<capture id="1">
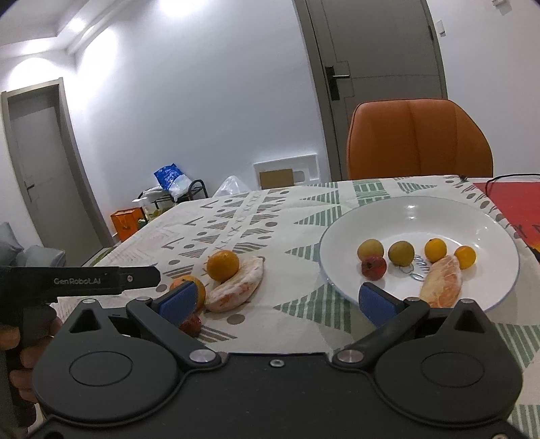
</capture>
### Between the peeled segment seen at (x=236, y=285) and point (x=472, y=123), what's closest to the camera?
peeled segment seen at (x=236, y=285)

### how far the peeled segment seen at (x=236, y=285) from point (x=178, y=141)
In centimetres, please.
192.6

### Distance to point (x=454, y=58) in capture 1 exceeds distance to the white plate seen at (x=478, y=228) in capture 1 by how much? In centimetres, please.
73.1

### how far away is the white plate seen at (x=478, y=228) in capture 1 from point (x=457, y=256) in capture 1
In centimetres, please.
5.9

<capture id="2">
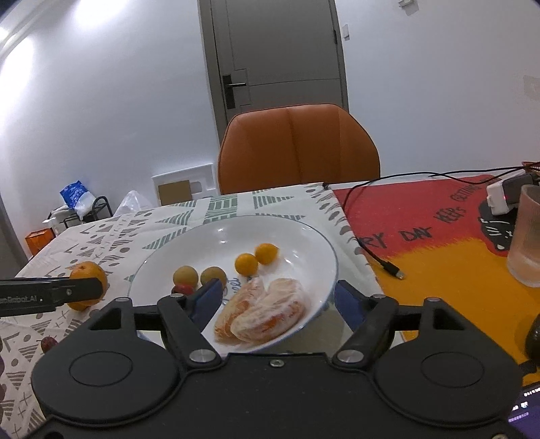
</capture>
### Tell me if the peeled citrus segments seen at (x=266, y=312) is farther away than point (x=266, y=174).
Nope

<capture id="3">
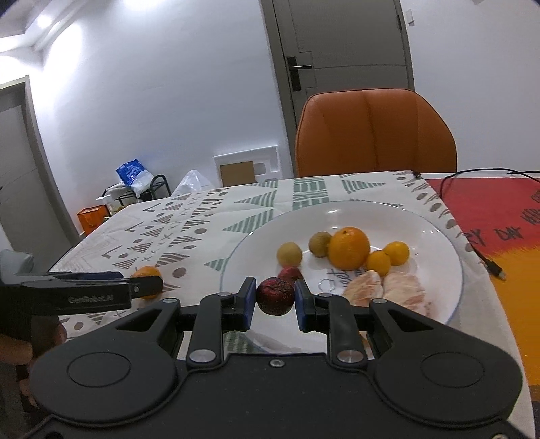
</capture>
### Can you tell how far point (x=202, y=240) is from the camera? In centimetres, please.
33.9

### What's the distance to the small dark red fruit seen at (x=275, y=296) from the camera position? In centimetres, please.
11.7

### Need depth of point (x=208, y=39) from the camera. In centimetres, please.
129.9

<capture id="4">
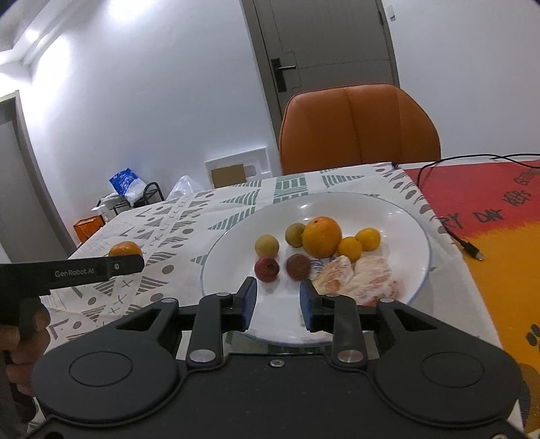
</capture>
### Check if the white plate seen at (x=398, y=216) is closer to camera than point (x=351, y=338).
Nope

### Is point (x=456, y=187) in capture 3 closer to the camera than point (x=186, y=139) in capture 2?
Yep

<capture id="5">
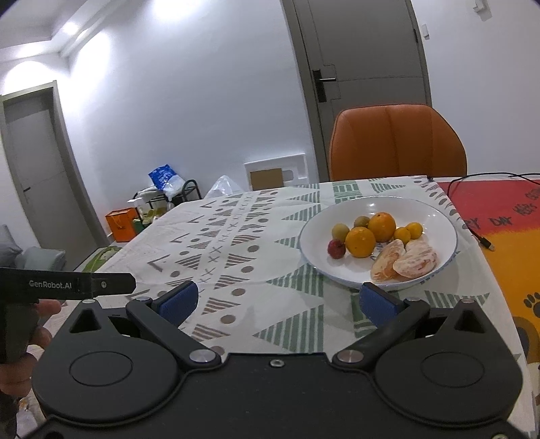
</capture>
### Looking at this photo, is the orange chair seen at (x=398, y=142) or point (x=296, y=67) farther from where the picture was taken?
point (x=296, y=67)

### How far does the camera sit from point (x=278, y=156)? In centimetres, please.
179.4

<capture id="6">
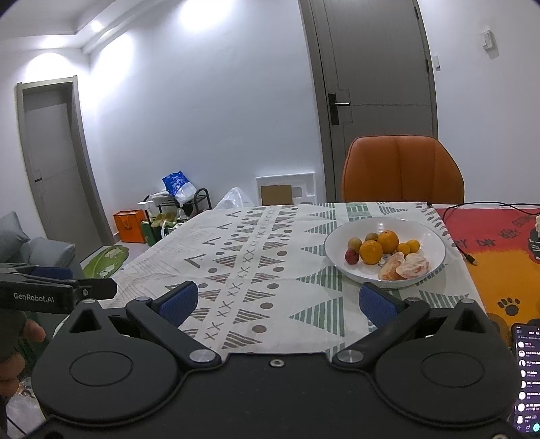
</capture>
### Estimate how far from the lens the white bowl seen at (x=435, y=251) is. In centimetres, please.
35.3

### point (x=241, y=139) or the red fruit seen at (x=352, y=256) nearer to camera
red fruit seen at (x=352, y=256)

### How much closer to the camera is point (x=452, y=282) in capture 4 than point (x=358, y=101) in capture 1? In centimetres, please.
124.8

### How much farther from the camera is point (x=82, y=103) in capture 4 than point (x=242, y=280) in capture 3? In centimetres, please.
129.3

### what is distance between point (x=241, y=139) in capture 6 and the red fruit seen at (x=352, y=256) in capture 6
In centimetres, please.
169.7

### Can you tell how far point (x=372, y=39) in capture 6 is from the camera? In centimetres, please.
133.8

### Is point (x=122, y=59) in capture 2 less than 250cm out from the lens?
Yep

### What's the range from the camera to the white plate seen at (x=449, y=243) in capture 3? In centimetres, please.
18.6

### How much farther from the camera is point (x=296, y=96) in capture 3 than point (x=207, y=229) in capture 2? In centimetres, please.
114.2

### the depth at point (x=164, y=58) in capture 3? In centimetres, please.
138.3

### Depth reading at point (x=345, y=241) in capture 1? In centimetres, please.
26.8

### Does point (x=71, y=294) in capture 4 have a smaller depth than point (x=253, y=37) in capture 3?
Yep

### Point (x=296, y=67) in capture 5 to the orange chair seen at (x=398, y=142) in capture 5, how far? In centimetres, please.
109.4

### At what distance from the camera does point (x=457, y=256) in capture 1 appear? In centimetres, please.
19.9

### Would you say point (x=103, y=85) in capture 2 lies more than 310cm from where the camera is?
Nope

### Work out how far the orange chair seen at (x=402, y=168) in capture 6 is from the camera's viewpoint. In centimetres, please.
84.5

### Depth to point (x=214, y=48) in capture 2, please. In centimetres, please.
129.7

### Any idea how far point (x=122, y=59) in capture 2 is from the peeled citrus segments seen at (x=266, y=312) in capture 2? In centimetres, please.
191.0

